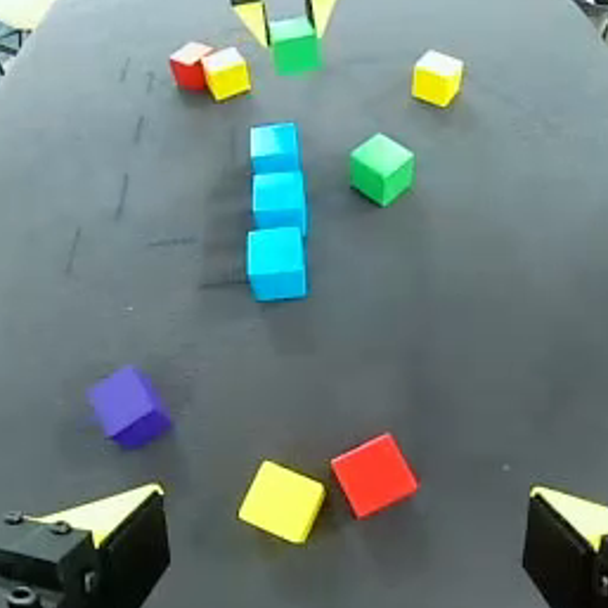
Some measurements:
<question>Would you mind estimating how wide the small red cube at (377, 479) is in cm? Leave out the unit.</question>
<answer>3.2</answer>
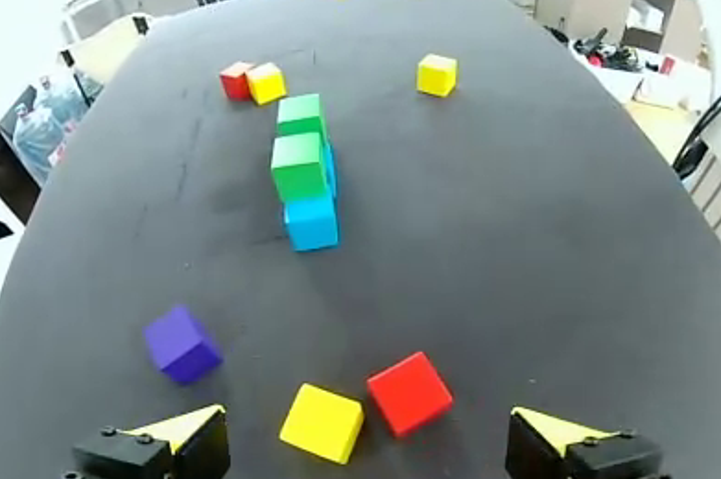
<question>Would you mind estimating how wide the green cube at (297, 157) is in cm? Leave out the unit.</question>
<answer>3.2</answer>
